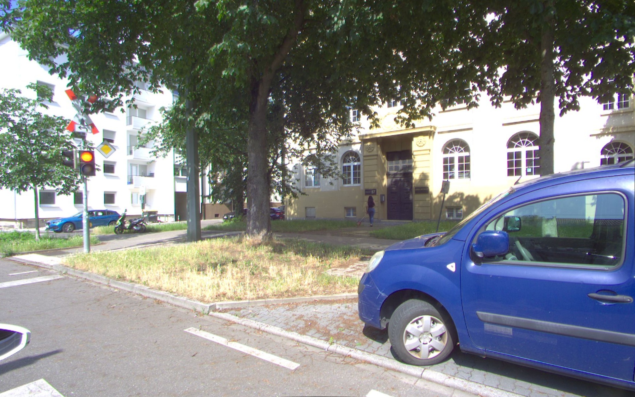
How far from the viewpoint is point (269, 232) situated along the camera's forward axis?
1004 centimetres

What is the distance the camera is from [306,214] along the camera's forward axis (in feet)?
79.3

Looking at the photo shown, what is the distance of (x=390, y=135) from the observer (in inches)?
776

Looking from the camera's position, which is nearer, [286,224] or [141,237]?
[141,237]

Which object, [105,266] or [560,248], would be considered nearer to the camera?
[560,248]

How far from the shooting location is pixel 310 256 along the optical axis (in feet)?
26.3

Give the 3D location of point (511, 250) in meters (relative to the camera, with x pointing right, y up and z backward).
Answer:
(1.51, -0.34, -2.54)

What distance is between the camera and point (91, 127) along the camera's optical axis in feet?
32.6

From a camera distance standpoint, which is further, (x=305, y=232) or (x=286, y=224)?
(x=286, y=224)

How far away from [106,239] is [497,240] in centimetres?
1661

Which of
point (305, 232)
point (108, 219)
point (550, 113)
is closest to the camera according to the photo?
point (550, 113)

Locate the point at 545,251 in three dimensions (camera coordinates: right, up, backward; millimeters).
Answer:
(2602, -520, -3712)

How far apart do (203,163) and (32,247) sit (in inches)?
350

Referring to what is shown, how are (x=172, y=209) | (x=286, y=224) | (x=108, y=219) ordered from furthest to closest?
(x=172, y=209), (x=108, y=219), (x=286, y=224)

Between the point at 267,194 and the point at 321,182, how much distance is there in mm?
13452

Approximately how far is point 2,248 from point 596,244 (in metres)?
15.4

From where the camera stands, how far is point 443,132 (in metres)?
18.7

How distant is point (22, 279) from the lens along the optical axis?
660cm

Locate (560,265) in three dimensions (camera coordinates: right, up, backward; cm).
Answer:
(264, -64, -354)

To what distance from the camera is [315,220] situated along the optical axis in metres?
19.7

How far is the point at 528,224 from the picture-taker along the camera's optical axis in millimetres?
2572

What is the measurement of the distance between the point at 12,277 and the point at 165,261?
2909 millimetres

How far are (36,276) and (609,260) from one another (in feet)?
31.8
